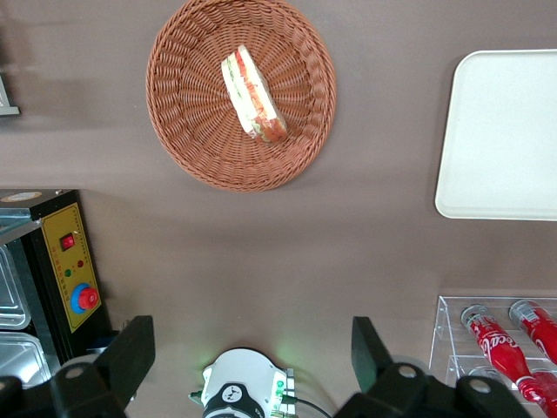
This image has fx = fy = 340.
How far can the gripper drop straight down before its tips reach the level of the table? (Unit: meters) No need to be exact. 0.45
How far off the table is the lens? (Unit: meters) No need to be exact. 0.58
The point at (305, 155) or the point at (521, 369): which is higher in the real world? point at (521, 369)
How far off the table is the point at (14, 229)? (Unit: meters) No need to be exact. 0.16
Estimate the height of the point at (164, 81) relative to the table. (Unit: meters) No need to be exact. 0.03
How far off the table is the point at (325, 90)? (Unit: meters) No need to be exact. 0.04
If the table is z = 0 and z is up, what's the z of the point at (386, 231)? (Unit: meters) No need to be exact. 0.00
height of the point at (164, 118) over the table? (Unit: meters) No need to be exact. 0.04
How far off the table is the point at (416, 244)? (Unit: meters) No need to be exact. 0.00
